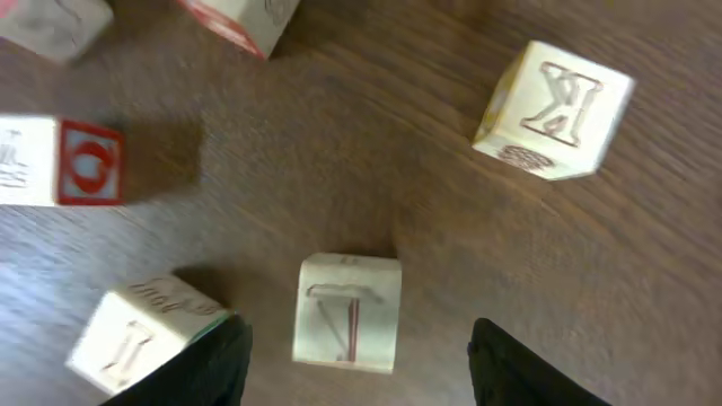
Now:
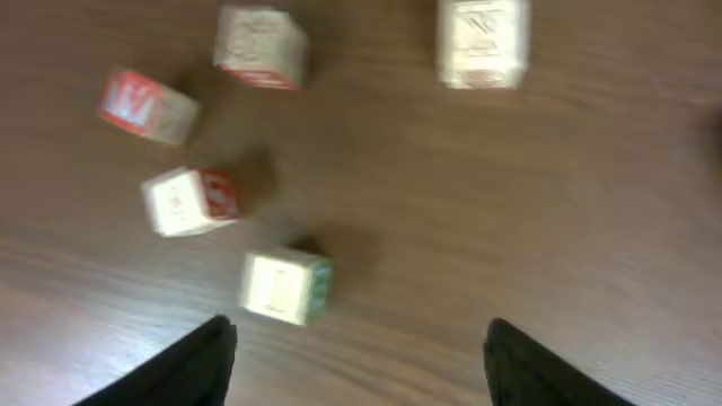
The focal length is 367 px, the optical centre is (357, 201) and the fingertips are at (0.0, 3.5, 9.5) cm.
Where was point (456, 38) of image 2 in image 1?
[518, 92]
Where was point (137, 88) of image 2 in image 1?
out of view
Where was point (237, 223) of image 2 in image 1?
[110, 212]
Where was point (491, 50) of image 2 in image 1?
[563, 132]
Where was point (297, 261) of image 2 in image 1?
[172, 314]
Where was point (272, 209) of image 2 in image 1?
[171, 211]
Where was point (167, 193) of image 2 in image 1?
[1, 136]
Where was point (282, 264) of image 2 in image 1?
[143, 316]
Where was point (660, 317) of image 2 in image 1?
out of view
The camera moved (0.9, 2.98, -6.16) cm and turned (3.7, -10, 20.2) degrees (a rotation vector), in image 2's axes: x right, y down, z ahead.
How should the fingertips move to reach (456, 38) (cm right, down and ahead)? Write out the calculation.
Match in image 1: (518, 92)
Lens distortion: small
Corrected for the turn = (518, 92) rotated by (-3.7, 10, -20.2) degrees = (547, 46)
Shift in x = 547 - 456 = 91 px
Pixels from centre = 547 - 357 = 190 px
Depth = (focal length * move right - pixels from centre * move ahead) / shift = (367 * 0.9 - 190 * (-6.16)) / 91 = (330.3 - (-1170.4)) / 91 = 1500.7 / 91 = 16.5 cm
Right of the camera = (x - centre x) * depth / focal length = (456 - 357) * 16.5 / 367 = 4.5 cm
Down from the camera = (y - centre y) * depth / focal length = (38 - 201) * 16.5 / 367 = -7.3 cm
Offset = (right, down, depth) - fingertips = (4.5, -7.3, 16.5) - (0.0, 3.5, 9.5) = (4.5, -10.8, 7.0) cm
Between the fingers? no
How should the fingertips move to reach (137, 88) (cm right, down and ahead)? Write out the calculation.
Match in image 1: out of view, so can't triangulate
Depth by eye: about 20.6 cm
Right of the camera: about -12.5 cm
Down from the camera: about -6.4 cm
Offset = (right, down, depth) - fingertips = (-12.5, -6.4, 20.6) - (0.0, 3.5, 9.5) = (-12.5, -9.9, 11.1) cm
Between the fingers? no
